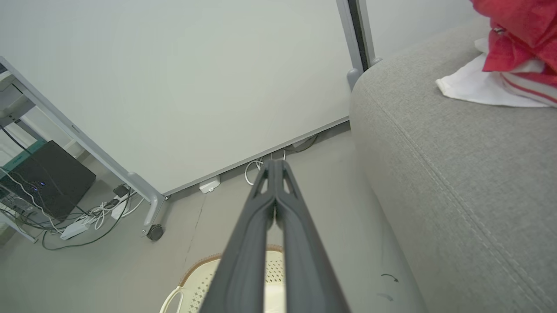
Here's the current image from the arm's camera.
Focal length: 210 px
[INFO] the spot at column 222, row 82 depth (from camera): 26.8 inches
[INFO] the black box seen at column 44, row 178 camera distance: 56.6 inches
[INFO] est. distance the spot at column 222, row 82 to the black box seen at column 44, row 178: 67.5 inches
